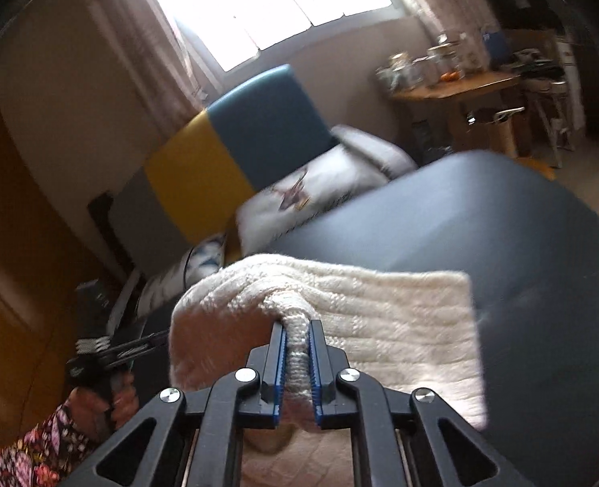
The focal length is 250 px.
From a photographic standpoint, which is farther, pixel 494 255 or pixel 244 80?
pixel 244 80

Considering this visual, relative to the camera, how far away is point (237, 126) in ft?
2.79

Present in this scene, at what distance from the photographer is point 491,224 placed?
0.786 feet

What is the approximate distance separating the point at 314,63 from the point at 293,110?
1.274ft

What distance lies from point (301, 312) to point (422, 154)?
1.26m

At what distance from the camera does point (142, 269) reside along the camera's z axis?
1084 mm

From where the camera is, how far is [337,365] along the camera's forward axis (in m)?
0.08

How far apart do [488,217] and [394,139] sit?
3.482 feet

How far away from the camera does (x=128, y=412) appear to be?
0.18 meters

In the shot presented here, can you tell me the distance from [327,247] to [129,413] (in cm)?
36.2

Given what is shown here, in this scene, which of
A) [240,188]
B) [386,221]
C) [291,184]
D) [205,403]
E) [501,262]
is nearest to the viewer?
[205,403]

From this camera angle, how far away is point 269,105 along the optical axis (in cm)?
82.8

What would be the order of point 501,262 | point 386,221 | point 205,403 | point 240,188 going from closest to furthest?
point 205,403 < point 501,262 < point 386,221 < point 240,188

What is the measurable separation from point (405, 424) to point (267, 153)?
0.94 m

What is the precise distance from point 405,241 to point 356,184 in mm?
430

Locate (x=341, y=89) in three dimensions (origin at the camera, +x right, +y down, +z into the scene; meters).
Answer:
(0.202, -0.750, 1.014)

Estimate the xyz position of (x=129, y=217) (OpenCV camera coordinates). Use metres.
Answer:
(-0.824, -0.140, 0.983)

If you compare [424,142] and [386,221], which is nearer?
[386,221]

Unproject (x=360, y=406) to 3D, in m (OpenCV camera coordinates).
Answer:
(0.018, 0.047, 0.058)

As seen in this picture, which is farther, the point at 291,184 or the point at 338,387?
the point at 291,184

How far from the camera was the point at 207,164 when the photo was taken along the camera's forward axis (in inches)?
35.30

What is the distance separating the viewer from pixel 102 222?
1.02m

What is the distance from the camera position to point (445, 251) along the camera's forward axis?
0.25m
